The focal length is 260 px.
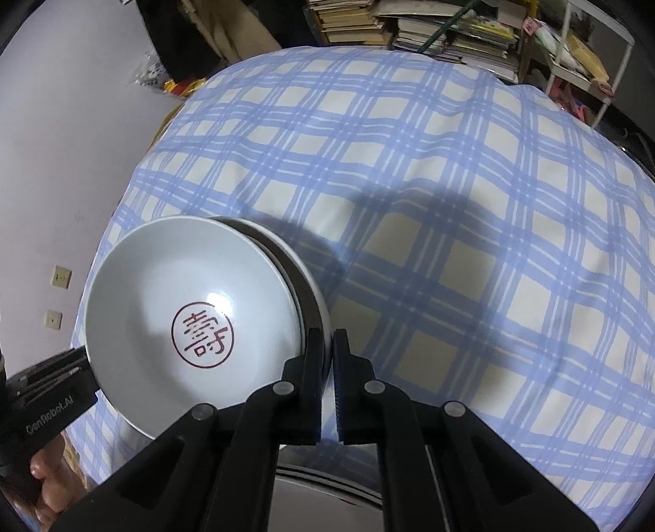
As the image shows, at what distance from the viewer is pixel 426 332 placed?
13.4 cm

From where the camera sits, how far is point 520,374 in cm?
11.2

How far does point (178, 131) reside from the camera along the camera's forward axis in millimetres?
272

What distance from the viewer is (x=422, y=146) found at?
163 millimetres

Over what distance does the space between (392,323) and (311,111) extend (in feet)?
0.623

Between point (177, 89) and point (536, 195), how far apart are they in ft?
3.512

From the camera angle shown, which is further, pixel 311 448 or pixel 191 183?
pixel 191 183

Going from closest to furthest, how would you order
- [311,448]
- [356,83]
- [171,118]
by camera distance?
1. [311,448]
2. [356,83]
3. [171,118]

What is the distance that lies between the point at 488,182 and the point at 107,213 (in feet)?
3.972

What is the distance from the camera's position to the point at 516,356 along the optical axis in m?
0.116

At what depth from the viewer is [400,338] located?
0.136 m

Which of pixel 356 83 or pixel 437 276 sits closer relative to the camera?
pixel 437 276

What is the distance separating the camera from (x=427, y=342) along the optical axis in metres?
0.132

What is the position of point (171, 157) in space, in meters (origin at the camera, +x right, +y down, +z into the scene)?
(-0.184, -0.130, 0.247)

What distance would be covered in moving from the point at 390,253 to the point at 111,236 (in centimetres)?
36.5

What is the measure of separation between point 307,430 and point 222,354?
9.8 cm

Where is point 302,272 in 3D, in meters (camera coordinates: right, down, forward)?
(-0.012, 0.003, 0.123)

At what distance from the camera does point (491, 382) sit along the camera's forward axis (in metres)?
0.117

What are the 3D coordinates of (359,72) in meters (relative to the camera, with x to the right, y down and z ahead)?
(0.032, -0.190, 0.202)

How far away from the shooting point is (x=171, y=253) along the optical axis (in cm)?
13.1

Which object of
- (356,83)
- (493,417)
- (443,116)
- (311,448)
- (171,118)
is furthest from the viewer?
(171,118)

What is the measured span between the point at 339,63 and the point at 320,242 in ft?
0.678
